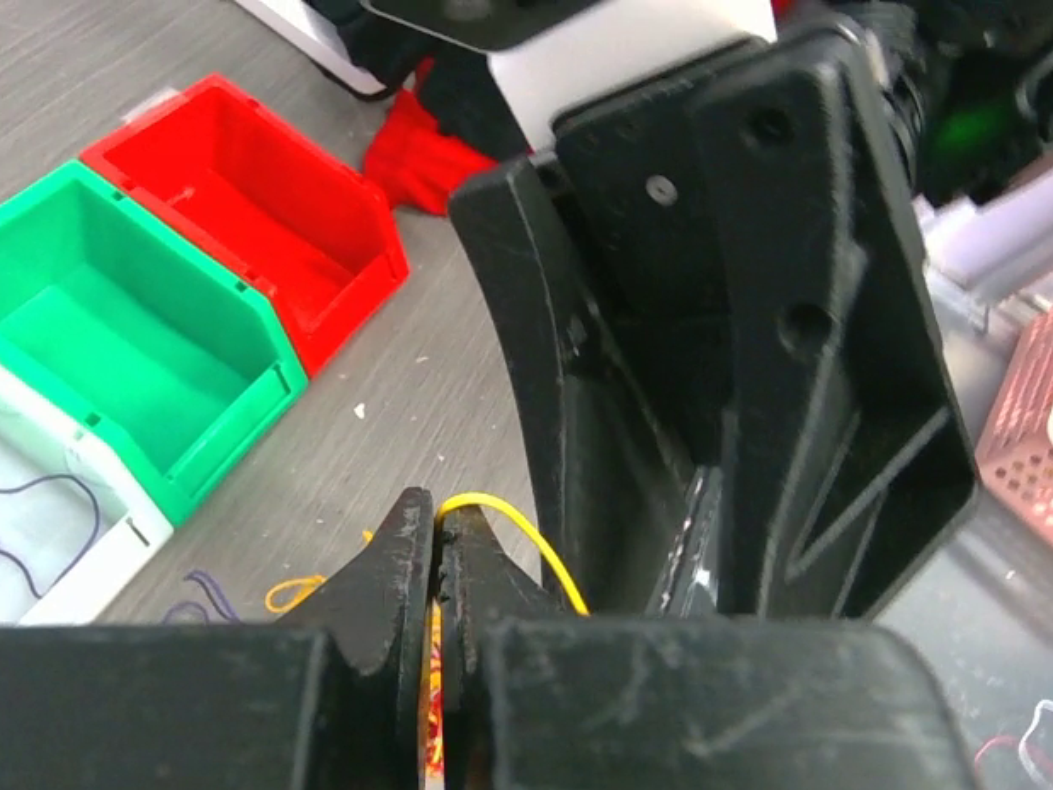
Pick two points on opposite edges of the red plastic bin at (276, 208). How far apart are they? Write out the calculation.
Actual size: about 18.5 cm
Edge pixels: (158, 108), (374, 311)
Size in pixels = sqrt((374 - 158)^2 + (311 - 108)^2) = 296 px
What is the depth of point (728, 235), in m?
0.127
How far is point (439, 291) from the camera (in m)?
0.565
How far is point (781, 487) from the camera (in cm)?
12.6
